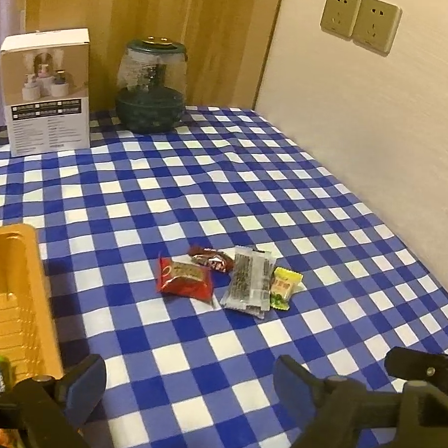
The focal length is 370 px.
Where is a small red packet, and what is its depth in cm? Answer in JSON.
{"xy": [180, 278], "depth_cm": 35.8}
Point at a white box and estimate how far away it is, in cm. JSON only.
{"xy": [43, 66], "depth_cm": 44.2}
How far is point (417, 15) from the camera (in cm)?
36.9
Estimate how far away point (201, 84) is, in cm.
71.2
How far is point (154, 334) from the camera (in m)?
0.341
